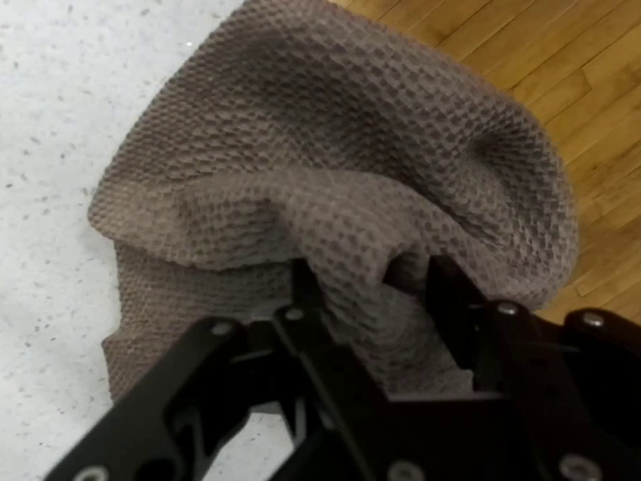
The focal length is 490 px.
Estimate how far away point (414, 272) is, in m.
0.159
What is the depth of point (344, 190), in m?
0.147
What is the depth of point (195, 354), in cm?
10.9
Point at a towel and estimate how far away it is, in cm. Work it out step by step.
Pixel: (320, 120)
Edges: (90, 203), (571, 191)
Apparent span = √((571 - 90)² + (203 - 191)²) = 481 px
Actual span ≈ 17.4 cm
Depth = focal length × actual span / apparent span = 490 × 17.4 / 481 = 17.7 cm
